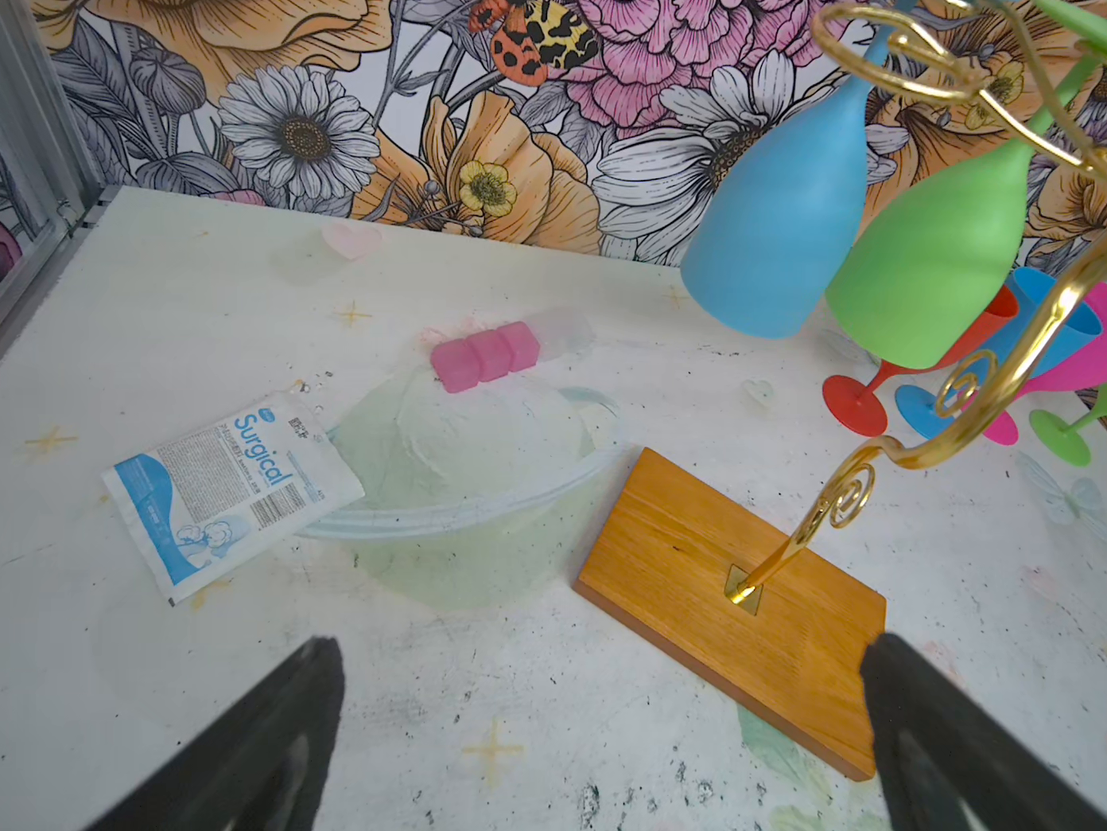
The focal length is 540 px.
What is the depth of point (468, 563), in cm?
35.7
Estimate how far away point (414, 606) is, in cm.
33.1
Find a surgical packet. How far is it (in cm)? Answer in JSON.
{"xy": [239, 483], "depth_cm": 33.9}
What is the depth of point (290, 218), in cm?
50.5
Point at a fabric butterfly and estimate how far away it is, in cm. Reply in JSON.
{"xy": [541, 41], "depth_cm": 46.5}
